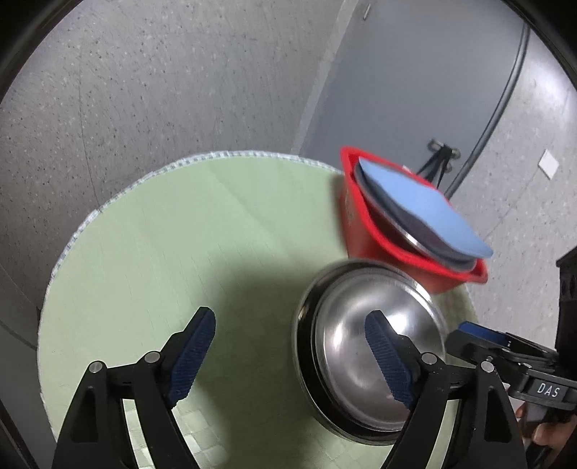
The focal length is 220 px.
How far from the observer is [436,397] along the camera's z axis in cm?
4.8

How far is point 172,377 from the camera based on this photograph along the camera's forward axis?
0.06 metres

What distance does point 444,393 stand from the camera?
1.89 inches

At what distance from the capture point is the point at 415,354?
71 mm

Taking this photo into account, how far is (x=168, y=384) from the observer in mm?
58

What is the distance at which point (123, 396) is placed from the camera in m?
0.05

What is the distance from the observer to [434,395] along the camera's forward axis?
0.05 meters

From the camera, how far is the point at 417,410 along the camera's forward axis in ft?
0.15

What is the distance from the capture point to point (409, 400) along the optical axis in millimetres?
57
